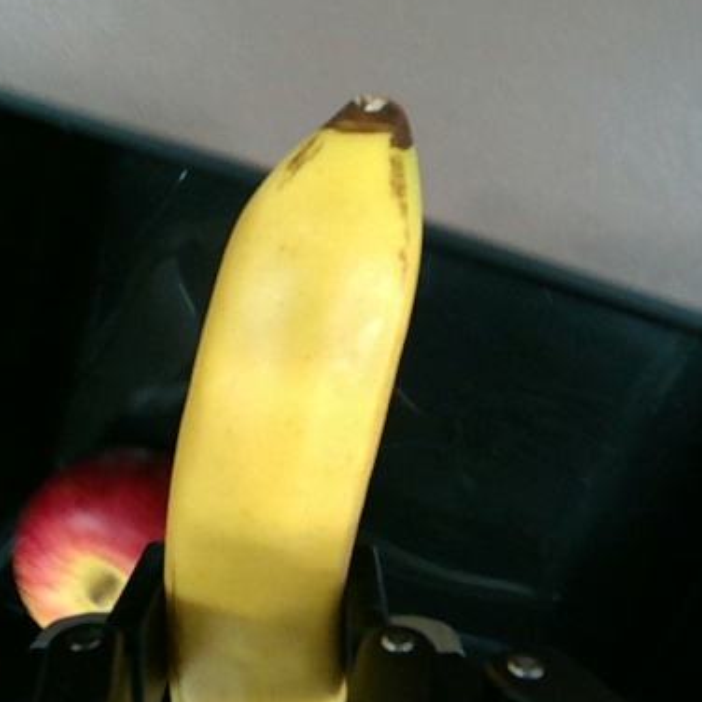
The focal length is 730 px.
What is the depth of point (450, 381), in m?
0.28
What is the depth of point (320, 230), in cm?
12.1
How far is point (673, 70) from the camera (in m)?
0.25
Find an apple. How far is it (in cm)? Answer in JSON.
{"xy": [88, 523], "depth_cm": 24.6}
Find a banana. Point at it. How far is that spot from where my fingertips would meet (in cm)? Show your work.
Where the fingertips would meet: pixel (259, 610), depth ~ 16.4 cm
Banana: pixel (308, 314), depth ~ 12.0 cm
Ahead = object depth - fingertip depth = 12.0 - 16.4 = -4.4 cm
Right of the fingertips ~ 1.1 cm
Down from the fingertips ~ -6.6 cm
Total distance = sqrt(ahead**2 + right**2 + down**2) = sqrt((-4.4)**2 + 1.1**2 + (-6.6)**2) = 8.0 cm
